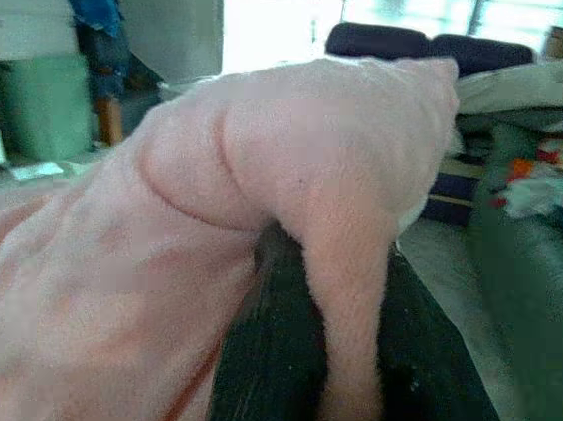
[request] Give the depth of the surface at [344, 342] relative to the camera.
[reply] 6 cm.
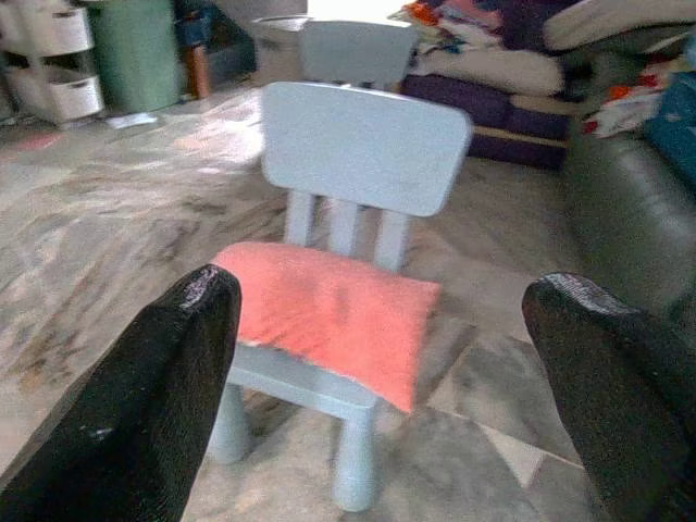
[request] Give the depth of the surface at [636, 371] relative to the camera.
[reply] 7 cm.
